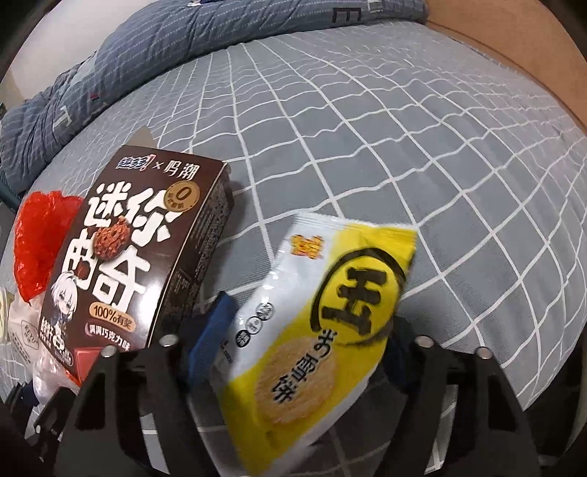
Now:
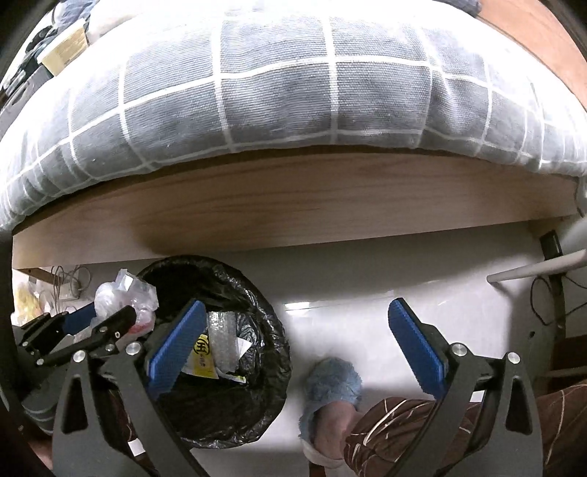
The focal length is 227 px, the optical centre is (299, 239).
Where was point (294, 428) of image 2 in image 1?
out of view
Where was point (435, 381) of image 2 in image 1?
on the gripper
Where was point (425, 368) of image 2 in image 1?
on the gripper
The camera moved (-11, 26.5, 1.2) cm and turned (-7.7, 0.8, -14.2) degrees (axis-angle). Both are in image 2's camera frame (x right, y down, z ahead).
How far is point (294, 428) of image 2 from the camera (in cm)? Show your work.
Same point in image 1: out of view, so can't triangulate
Depth: about 39.3 cm
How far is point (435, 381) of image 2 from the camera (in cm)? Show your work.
Same point in image 1: it moves with the camera, so can't triangulate
Depth: about 5.9 cm
